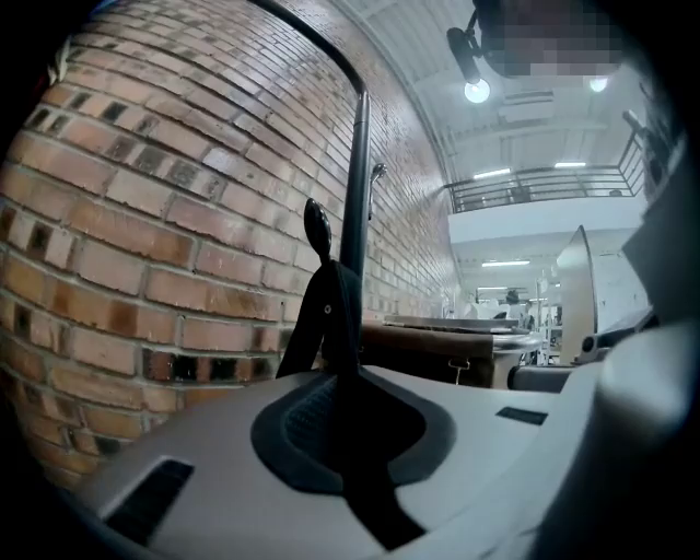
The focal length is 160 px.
Question: In this picture, how far from the camera is the coat rack seen at [357, 185]?
A. 461mm B. 270mm C. 158mm
Answer: C. 158mm

Question: Compute the depth of the hook seen at [316, 222] in camera coordinates.
A. 120mm B. 63mm
Answer: A. 120mm

Question: I'm trying to tell which is farther from the camera, the point at [391, 295] or the point at [462, 194].
A. the point at [391, 295] B. the point at [462, 194]
Answer: B. the point at [462, 194]

Question: Tell me how far into the scene the point at [392, 273] sits, measured from the camera.
A. 747mm B. 1468mm
Answer: A. 747mm

Question: If you measured from the camera, would the point at [456, 232] or the point at [370, 334] be closer?
A. the point at [370, 334] B. the point at [456, 232]
Answer: A. the point at [370, 334]

Question: Camera distance of the point at [463, 247]?
A. 2053mm B. 883mm C. 3131mm D. 1346mm
Answer: C. 3131mm

Question: I'd like the distance from the camera to the point at [207, 338].
A. 102mm B. 217mm
Answer: B. 217mm

Question: From the point at [370, 334], how far is the hook seen at [316, 222]?
A. 137mm B. 259mm
Answer: B. 259mm

